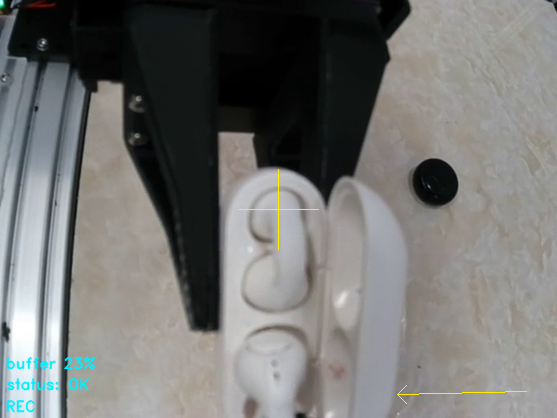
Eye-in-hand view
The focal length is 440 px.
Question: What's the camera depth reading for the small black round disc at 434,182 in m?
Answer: Around 0.43 m.

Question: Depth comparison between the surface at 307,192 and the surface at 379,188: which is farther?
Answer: The surface at 379,188.

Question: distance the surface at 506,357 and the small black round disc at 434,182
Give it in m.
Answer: Around 0.19 m.

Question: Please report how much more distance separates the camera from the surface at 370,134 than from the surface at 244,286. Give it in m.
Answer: Around 0.36 m.

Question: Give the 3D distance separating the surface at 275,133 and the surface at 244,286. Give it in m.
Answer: Around 0.07 m.

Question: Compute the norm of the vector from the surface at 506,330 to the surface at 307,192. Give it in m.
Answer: Around 0.42 m.

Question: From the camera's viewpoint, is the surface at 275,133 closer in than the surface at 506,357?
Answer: Yes.

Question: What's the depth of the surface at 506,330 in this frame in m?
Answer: Around 0.42 m.

